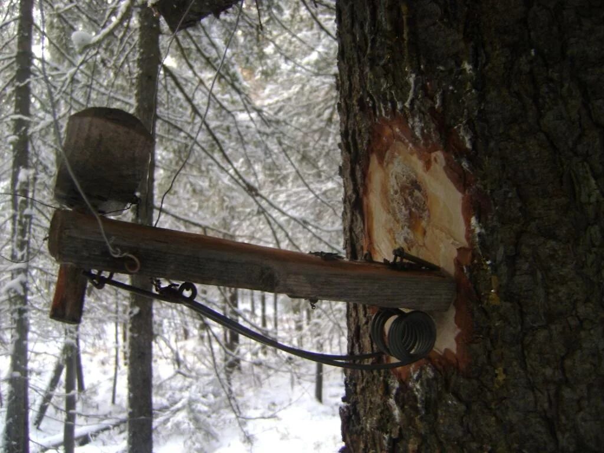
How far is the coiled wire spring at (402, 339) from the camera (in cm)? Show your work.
Edges: (370, 336), (436, 336)
Actual size ≈ 16.5 cm
Apparent size = 436 - 370 = 66 px
Focal length ≈ 490 px
Depth = focal length * actual size / apparent size = 490 * 16.5 / 66 = 122.5 cm
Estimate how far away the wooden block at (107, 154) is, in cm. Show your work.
Edges: (101, 106), (102, 214)
Actual size ≈ 23.7 cm
Apparent size = sqrt((102 - 101)^2 + (214 - 106)^2) = 108 px
Depth = focal length * actual size / apparent size = 490 * 23.7 / 108 = 107.5 cm
